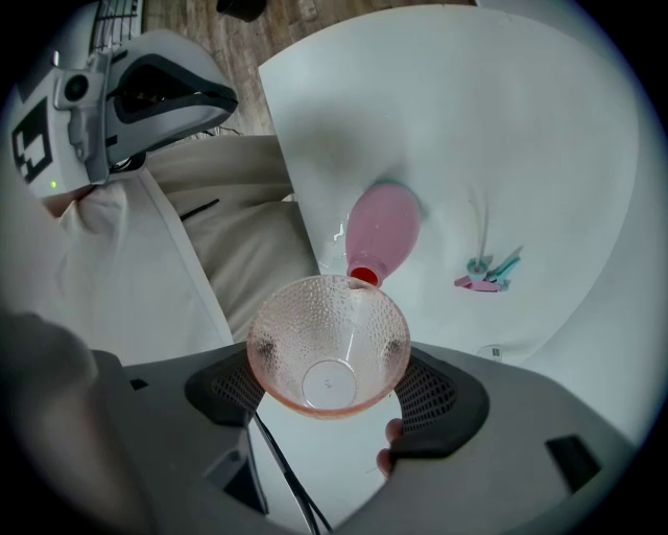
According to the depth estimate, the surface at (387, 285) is 12 inches from the camera.
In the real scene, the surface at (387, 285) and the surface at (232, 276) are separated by 11 inches, point to point.
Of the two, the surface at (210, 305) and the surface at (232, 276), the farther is the surface at (232, 276).
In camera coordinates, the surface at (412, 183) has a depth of 7 inches.
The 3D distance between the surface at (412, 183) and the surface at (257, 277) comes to 11 inches.
